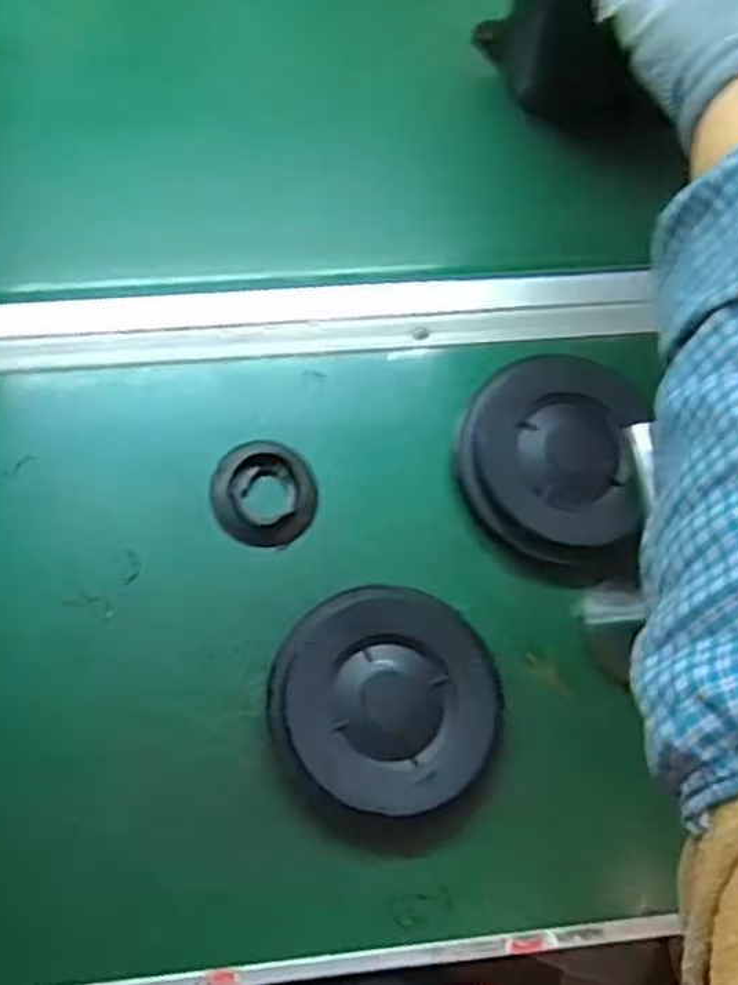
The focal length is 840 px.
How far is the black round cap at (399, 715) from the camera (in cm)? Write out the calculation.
Endpoints: (267, 700), (503, 700)
Actual size ≈ 12.4 cm
Size in pixels = 503 - 267 = 236 px
Distance from the camera = focal length · actual size / size in pixels = 840 · 12.4 / 236 = 44.1 cm
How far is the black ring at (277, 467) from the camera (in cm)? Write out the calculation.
Endpoints: (208, 494), (318, 494)
Actual size ≈ 6.2 cm
Size in pixels = 318 - 208 = 110 px
Distance from the camera = focal length · actual size / size in pixels = 840 · 6.2 / 110 = 47.3 cm
